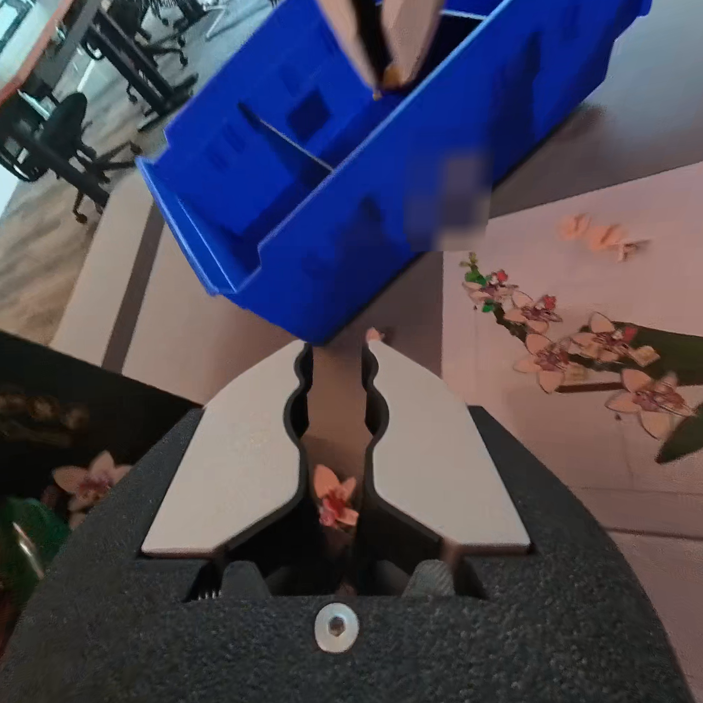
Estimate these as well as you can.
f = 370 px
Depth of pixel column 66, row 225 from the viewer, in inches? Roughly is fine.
109 in
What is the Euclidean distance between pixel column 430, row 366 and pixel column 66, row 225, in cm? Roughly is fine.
350 cm
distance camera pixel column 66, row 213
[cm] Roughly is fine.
289 cm
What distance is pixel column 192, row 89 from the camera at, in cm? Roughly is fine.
271 cm
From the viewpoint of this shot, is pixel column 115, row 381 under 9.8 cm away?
No
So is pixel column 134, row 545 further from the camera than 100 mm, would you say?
No
